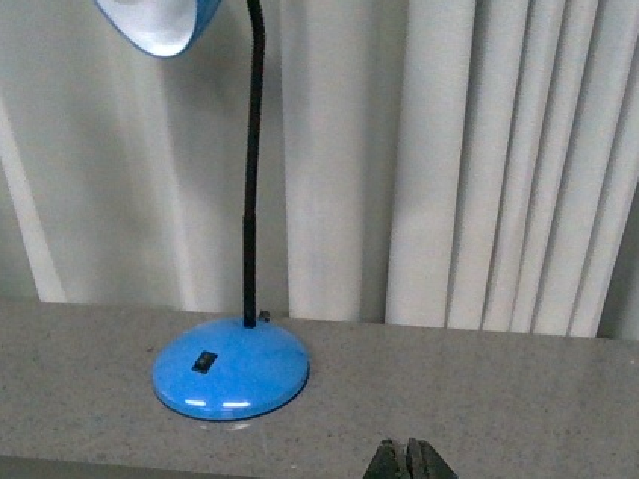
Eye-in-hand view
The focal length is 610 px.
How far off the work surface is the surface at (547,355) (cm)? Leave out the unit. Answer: 0.0
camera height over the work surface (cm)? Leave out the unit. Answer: 32.5
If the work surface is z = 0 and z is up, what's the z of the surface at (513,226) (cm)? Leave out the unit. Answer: 11.9
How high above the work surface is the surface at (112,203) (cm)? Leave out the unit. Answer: 10.2
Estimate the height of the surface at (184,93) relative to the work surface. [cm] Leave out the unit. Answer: 22.3
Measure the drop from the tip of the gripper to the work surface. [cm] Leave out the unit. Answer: 25.4
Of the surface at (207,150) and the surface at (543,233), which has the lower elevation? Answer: surface at (543,233)
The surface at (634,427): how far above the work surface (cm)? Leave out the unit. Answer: 0.0
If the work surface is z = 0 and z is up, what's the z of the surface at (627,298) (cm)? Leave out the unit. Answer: 3.2
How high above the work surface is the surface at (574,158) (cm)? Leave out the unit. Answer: 18.3
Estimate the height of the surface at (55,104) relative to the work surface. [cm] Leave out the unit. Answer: 20.7
